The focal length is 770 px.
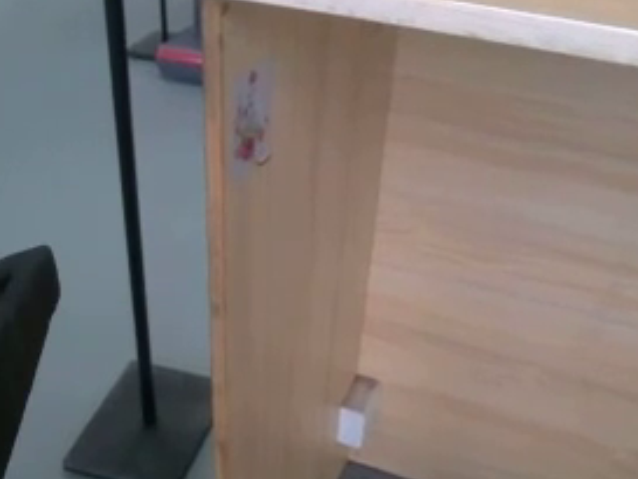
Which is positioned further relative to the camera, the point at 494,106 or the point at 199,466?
the point at 199,466

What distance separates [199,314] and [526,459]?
89.1 centimetres

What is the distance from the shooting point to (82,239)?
6.319 feet

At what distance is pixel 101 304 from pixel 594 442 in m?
1.115

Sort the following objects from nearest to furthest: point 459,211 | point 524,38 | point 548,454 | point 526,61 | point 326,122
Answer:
point 524,38 → point 326,122 → point 526,61 → point 459,211 → point 548,454

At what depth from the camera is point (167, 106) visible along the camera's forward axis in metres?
2.535

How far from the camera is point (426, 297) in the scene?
1088 mm

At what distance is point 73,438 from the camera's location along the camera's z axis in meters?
1.380

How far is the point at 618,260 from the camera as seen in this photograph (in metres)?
0.968

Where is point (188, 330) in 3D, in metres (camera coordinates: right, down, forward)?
(-0.310, 0.218, 1.763)

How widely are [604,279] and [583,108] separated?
23.0 centimetres

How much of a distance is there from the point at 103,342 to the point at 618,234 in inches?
43.74

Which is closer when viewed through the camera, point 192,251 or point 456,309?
point 456,309

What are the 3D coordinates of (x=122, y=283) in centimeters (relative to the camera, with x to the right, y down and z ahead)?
(-47.0, 11.0, 178.8)

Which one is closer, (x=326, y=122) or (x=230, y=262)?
(x=230, y=262)

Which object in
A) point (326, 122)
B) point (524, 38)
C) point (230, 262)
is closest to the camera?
point (524, 38)

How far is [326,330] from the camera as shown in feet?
3.223

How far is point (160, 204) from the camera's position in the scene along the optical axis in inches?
83.78

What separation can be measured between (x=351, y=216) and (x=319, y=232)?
114 mm

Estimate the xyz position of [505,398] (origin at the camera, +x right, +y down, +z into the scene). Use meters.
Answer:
(0.277, 0.240, 1.125)

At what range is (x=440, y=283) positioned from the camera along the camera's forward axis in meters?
1.066

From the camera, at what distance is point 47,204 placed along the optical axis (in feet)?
6.675

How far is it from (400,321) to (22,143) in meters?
1.576
